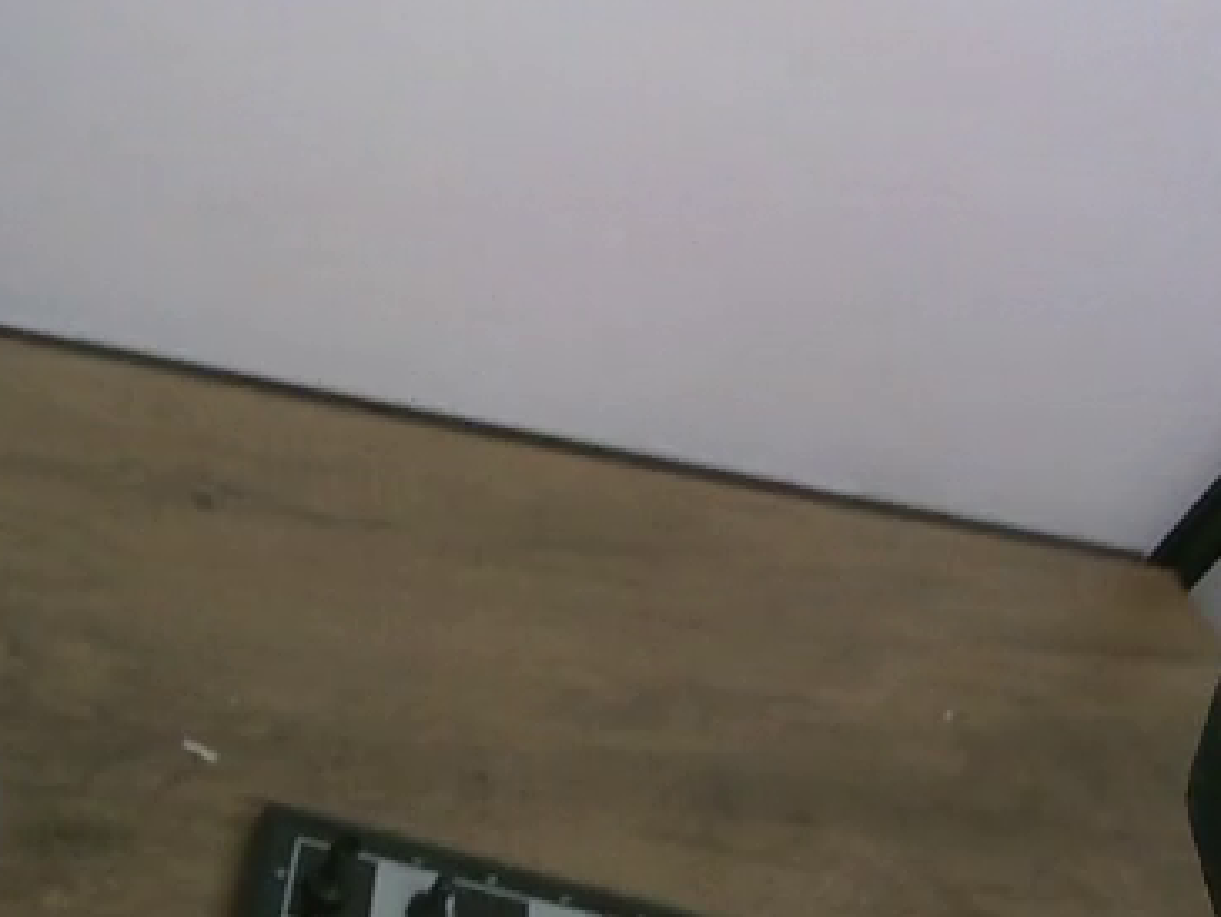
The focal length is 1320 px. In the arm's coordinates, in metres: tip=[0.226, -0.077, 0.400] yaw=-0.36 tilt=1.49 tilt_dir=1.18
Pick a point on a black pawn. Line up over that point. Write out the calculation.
Black pawn: pixel (426, 911)
Spot straight below the gripper: below the picture
Error right in the picture ≈ 0.090 m
Error up in the picture ≈ 0.240 m
Picture right, in the arm's axes = (cos(yaw), sin(yaw)) = (cos(-0.36), sin(-0.36)) = (0.936, -0.352)
Picture up, in the arm's axes = (-sin(yaw), cos(yaw)) = (0.352, 0.936)
Move = error right × picture right + error up × picture up = 0.090 × (0.936, -0.352) + 0.240 × (0.352, 0.936) = (0.169, 0.193) m
Goal = tip + move = (0.226, -0.077) + (0.169, 0.193) = (0.395, 0.116) m
Length of the move = √(0.169² + 0.193²) = 0.257 m
Lined up already (within 0.02 m)? 0.257 ≥ 0.02, so no
